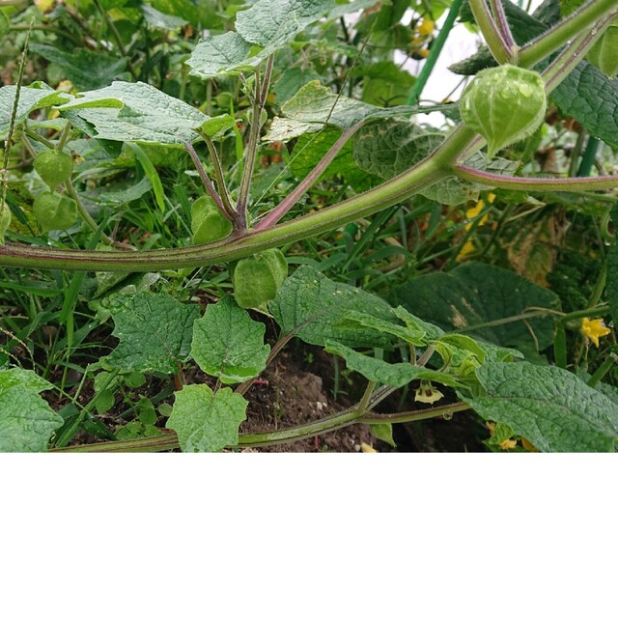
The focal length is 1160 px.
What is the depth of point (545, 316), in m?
0.70
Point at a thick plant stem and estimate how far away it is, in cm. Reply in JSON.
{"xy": [270, 437], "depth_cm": 48.4}
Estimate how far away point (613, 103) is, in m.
0.54
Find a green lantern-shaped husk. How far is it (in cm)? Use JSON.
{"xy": [504, 105], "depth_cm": 41.4}
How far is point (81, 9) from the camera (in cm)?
81.0
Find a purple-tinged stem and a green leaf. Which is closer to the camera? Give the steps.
Purple-tinged stem: pixel (253, 144), depth ≈ 49.1 cm
Green leaf: pixel (482, 304), depth ≈ 69.4 cm
Compare the depths: 49.1 < 69.4
Closer: purple-tinged stem
